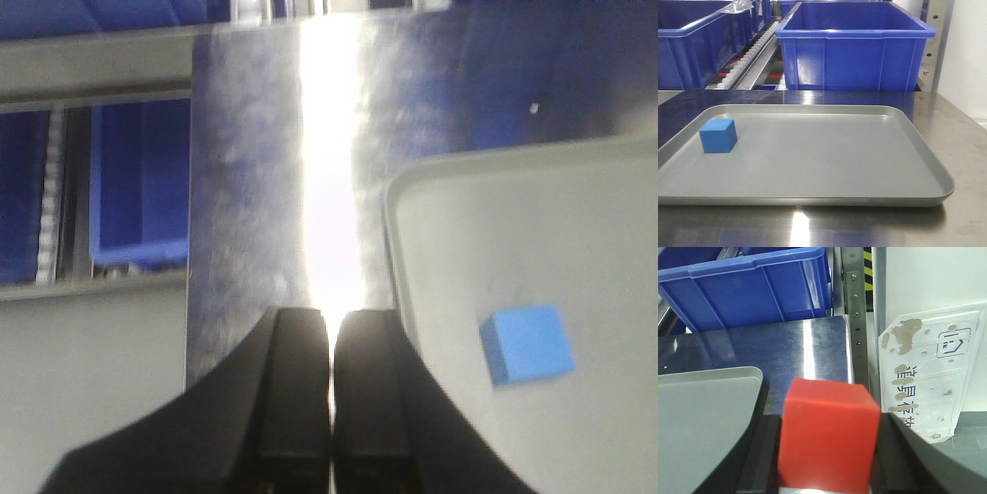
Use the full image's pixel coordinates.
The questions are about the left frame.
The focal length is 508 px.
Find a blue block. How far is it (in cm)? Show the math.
Location: (526, 345)
Opposite edges: (486, 353), (564, 335)
Size in pixels = √((564 - 486)² + (353 - 335)²) = 80 px
Physical size ≈ 4.4 cm
Distance = focal length × physical size / size in pixels = 508 × 4.4 / 80 = 27.9 cm
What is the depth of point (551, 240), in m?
0.330
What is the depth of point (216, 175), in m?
0.367
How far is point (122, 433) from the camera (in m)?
0.069
